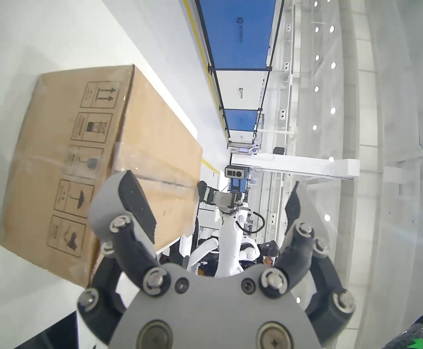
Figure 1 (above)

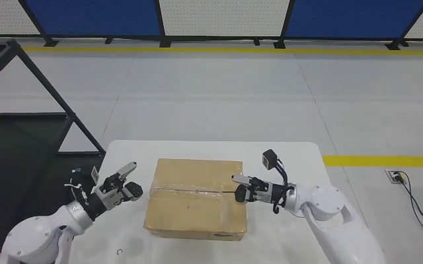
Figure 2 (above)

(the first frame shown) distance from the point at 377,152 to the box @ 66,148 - 629.2 centimeters
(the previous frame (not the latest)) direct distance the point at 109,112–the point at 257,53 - 303.5 centimeters
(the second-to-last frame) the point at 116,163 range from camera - 15.6 centimeters
